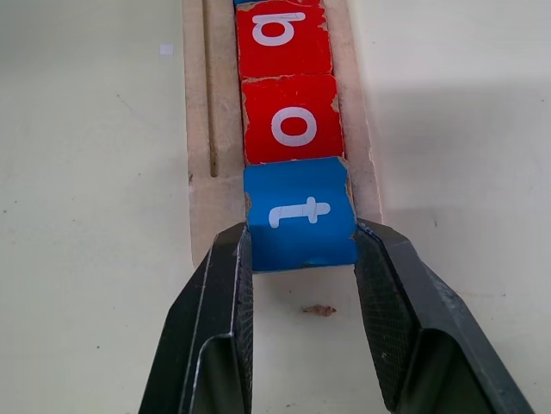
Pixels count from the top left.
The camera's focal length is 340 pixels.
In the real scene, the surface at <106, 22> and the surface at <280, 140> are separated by 9 cm, point to point.
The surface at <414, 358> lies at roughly 6 cm from the camera.
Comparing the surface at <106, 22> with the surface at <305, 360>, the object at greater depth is the surface at <106, 22>.
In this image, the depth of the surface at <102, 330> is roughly 11 cm.
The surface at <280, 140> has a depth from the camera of 11 cm.
